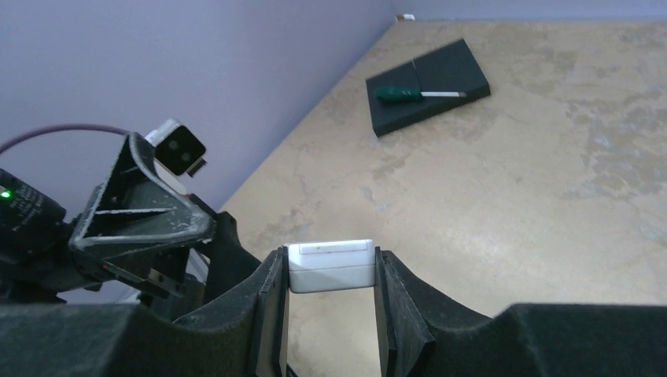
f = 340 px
pixel <137, 280> camera range: 9.6 inches
depth to pixel <114, 238>: 8.0 inches
spatial distance pixel <455, 288> to pixel <591, 23>: 19.6 inches
pixel <565, 190> distance from viewpoint: 16.0 inches
pixel <136, 89> / pixel <565, 190> distance: 25.5 inches
spatial distance pixel <137, 280> to pixel <389, 324>: 8.4 inches
pixel <136, 89> distance from viewpoint: 22.0 inches
